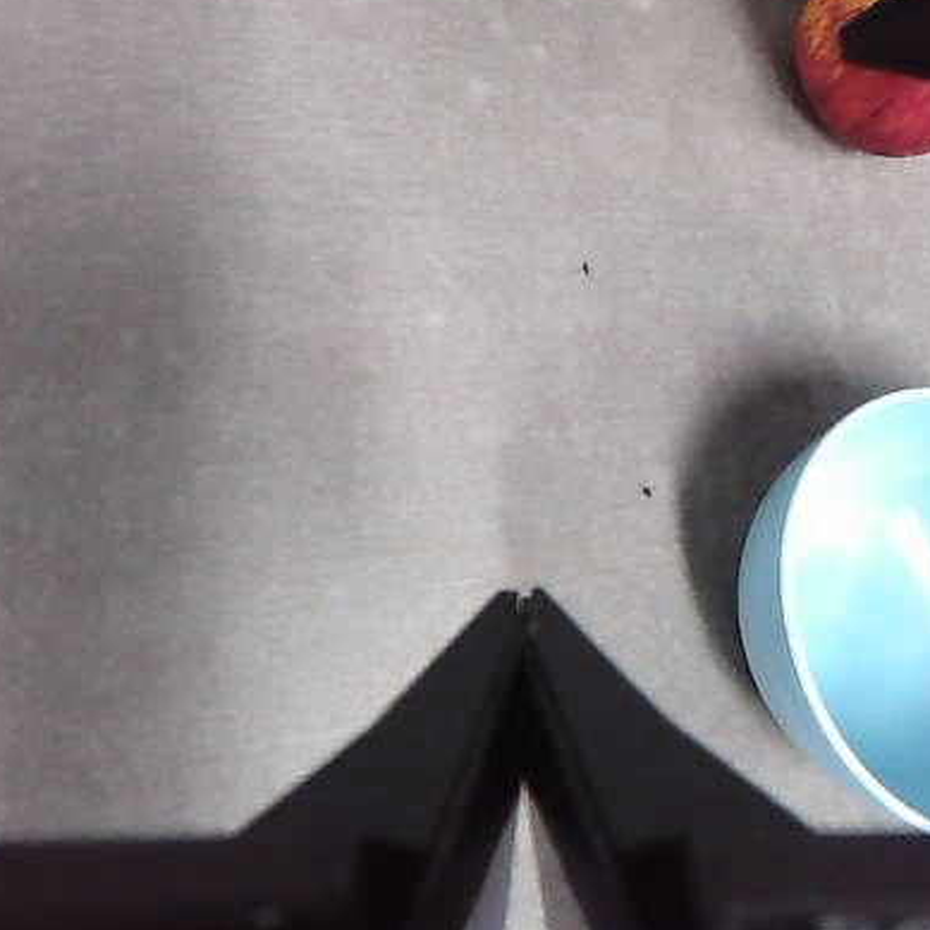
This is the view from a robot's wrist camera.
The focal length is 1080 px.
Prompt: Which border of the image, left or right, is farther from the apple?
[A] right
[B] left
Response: B

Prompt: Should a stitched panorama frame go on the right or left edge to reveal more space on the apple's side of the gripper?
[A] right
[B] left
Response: A

